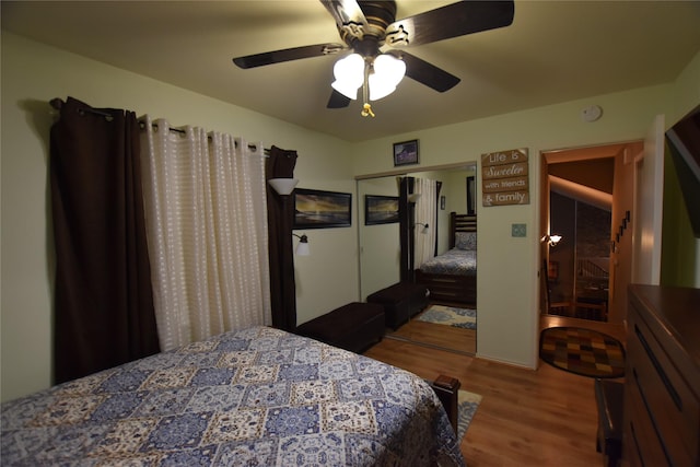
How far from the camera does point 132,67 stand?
1721 millimetres

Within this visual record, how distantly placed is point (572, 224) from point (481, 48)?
207 inches

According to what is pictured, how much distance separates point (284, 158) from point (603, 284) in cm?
586

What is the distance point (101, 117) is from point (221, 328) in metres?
1.48

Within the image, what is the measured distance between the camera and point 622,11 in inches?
50.6

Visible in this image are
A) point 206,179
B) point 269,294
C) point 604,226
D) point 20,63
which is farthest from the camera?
point 604,226

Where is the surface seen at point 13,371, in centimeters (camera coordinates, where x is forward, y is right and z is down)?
(138, -159, 65)

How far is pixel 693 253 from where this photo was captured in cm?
173

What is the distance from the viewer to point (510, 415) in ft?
6.72

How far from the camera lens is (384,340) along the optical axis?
3379 millimetres

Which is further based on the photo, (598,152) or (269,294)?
(598,152)

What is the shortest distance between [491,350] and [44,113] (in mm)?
3654

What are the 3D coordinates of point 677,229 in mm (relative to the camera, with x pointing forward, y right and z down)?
(1978, 2219, -30)

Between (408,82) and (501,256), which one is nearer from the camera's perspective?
(408,82)

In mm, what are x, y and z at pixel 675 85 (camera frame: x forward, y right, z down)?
(2002, 2231, -1013)

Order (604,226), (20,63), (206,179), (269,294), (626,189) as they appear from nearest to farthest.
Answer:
(20,63) → (206,179) → (269,294) → (626,189) → (604,226)

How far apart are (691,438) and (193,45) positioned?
7.40 feet

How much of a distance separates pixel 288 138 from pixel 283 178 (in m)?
0.53

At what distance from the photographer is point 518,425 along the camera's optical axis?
6.36 ft

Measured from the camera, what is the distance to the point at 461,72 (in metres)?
1.85

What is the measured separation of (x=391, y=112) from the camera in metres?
2.51

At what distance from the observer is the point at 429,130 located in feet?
9.96
